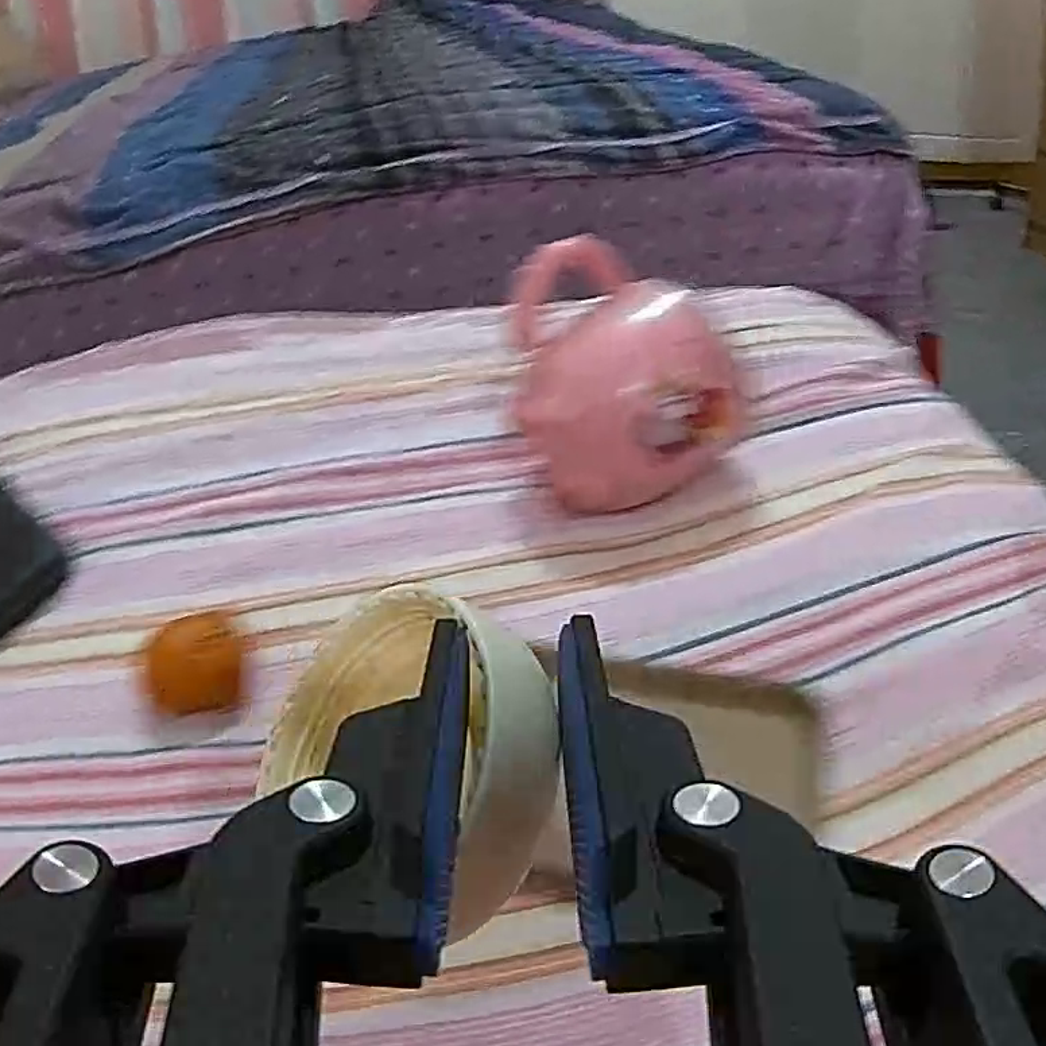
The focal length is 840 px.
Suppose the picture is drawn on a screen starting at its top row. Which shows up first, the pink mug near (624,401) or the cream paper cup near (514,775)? the pink mug
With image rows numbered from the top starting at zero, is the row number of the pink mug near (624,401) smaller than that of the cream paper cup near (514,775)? yes
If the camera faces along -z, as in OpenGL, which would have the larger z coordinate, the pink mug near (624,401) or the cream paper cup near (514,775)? the cream paper cup
